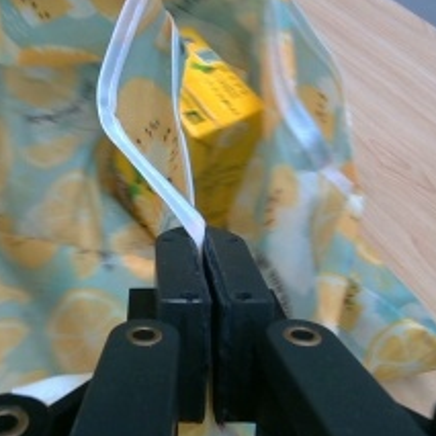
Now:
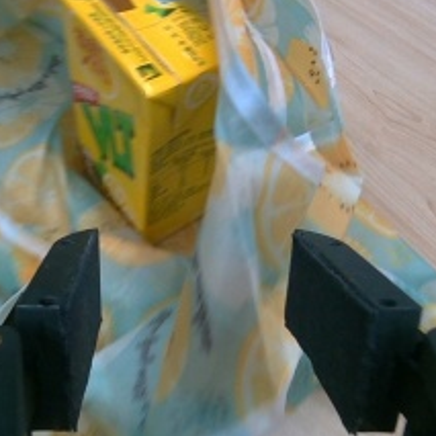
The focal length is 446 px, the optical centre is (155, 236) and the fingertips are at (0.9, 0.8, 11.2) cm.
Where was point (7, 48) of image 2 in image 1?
[46, 70]
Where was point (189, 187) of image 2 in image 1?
[210, 211]
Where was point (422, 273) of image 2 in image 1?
[403, 296]
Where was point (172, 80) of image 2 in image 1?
[213, 125]
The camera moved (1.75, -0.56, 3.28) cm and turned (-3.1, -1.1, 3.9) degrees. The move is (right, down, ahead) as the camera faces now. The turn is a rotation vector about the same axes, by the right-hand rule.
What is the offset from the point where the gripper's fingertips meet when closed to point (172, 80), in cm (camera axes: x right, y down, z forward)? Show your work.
Same point in image 1: (213, 125)
Lens distortion: small
Corrected for the turn = (213, 125) rotated by (3.1, 1.1, -3.9) degrees = (214, 95)
Disparity in x = 214 − 172 = 42 px
Pixels from centre = 214 − 155 = 59 px
Depth = (focal length × move right − pixels from centre × move ahead) / disparity = (446 × 1.75 − 59 × 3.28) / 42 = (780.5 − 193.52) / 42 = 586.98 / 42 = 14.0 cm
Right of the camera = (x − centre x) × depth / focal length = (172 − 155) × 14.0 / 446 = 0.5 cm
Down from the camera = (y − centre y) × depth / focal length = (80 − 236) × 14.0 / 446 = -4.9 cm
Offset = (right, down, depth) − fingertips = (0.5, -4.9, 14.0) − (0.9, 0.8, 11.2) = (-0.4, -5.7, 2.8) cm
Is that point where the fingertips would close? no
